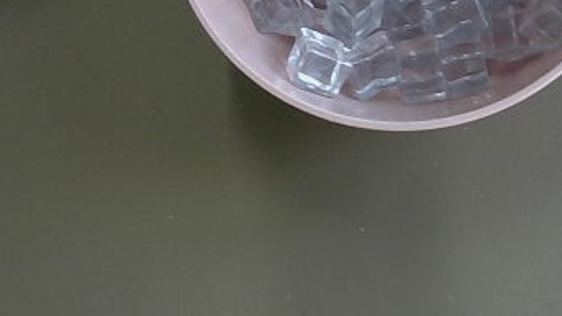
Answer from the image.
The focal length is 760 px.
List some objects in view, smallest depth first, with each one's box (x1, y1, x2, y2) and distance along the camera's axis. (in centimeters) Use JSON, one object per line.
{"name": "clear ice cube", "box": [441, 56, 490, 98], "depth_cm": 34.2}
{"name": "clear ice cube", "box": [287, 28, 351, 97], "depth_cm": 34.4}
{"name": "clear ice cube", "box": [346, 31, 401, 100], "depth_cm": 34.9}

